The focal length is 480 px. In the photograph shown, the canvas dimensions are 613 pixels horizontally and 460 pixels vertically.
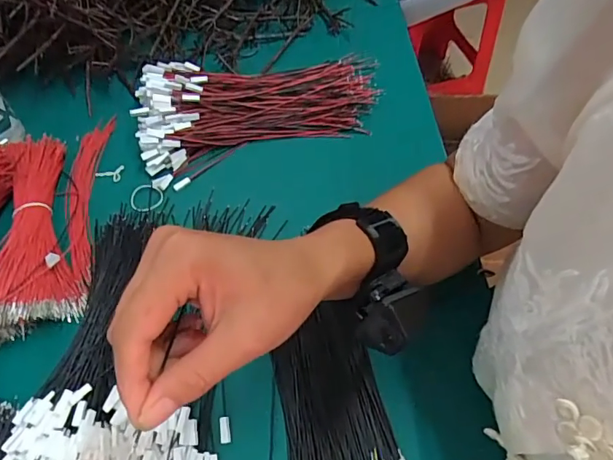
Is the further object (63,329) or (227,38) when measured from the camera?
(227,38)

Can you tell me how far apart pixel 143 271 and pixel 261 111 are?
1.204ft

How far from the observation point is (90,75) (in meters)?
0.57

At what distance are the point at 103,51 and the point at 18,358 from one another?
37.0 centimetres

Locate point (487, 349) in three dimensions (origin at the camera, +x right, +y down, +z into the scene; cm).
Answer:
(12.0, 8.1, 33.5)

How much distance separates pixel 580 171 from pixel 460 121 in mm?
1015

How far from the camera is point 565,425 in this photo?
0.26 metres

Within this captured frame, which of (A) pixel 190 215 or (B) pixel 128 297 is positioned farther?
(A) pixel 190 215

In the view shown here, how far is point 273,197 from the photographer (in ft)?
1.69

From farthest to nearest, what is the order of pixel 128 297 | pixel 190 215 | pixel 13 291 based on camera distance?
pixel 190 215 → pixel 13 291 → pixel 128 297

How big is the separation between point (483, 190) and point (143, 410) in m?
0.27

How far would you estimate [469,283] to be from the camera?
400mm

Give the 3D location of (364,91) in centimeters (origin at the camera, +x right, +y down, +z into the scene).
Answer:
(6.4, -16.1, 57.1)

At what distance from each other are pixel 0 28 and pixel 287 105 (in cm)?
34.6

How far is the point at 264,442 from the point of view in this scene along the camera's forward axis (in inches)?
14.50

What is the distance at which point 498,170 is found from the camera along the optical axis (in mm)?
333

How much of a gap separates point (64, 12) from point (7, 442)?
1.453 ft

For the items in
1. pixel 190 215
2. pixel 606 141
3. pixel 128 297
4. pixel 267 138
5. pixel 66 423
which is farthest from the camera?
pixel 267 138

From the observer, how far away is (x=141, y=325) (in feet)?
0.65

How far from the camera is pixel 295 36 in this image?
2.166 feet

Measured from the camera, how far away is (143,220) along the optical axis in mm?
480

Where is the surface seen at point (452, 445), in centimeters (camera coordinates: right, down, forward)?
(10.9, 16.5, 37.3)

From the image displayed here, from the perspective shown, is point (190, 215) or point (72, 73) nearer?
point (190, 215)
